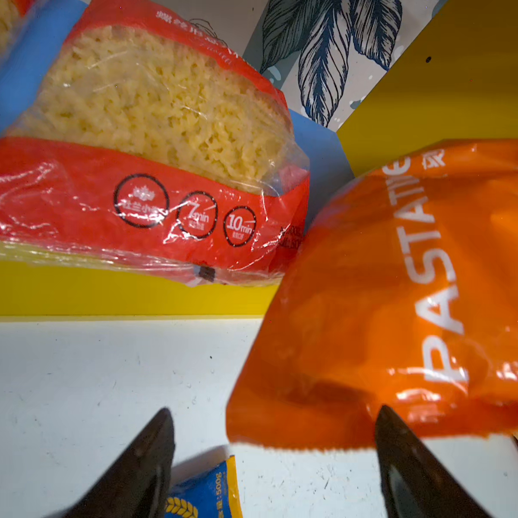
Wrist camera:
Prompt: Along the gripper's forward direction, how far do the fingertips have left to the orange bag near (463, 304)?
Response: 0.025 meters.

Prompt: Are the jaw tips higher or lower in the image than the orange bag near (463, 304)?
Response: Lower.

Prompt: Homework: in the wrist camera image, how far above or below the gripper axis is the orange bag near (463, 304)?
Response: 0.024 meters up.

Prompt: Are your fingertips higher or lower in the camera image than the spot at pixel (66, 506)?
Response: Higher.

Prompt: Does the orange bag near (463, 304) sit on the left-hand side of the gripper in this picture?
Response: No.

